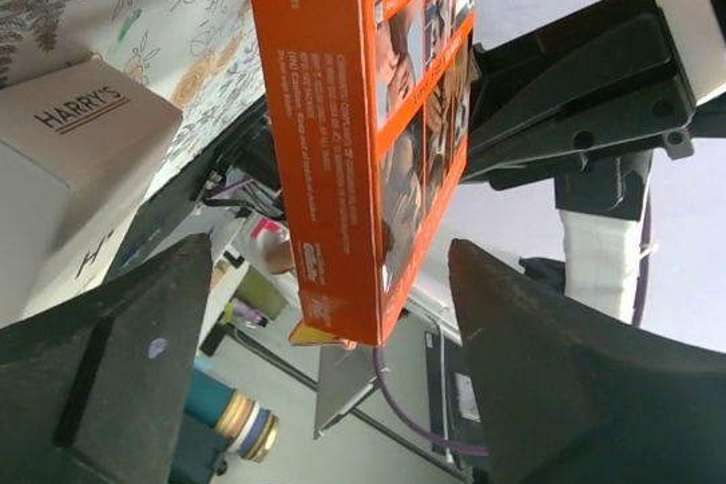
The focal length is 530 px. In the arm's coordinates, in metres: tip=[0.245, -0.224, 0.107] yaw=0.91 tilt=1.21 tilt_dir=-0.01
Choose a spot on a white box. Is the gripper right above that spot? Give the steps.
White box: pixel (47, 161)
Where the gripper would land: (125, 120)
Error right in the picture ≈ -0.010 m
Error up in the picture ≈ 0.030 m, ignoring height (the point only appears below the landing spot because of the viewpoint)
Picture right, in the arm's axes = (cos(yaw), sin(yaw)) = (cos(0.91), sin(0.91)) = (0.614, 0.790)
Picture up, in the arm's axes = (-sin(yaw), cos(yaw)) = (-0.790, 0.614)
Move = error right × picture right + error up × picture up = -0.010 × (0.614, 0.790) + 0.030 × (-0.790, 0.614) = (-0.030, 0.011) m
Target = tip + move = (0.245, -0.224) + (-0.030, 0.011) = (0.215, -0.213) m
Length of the move = √((-0.030)² + 0.011²) = 0.032 m
Lined up (within 0.02 m)? 0.032 ≥ 0.02, so no
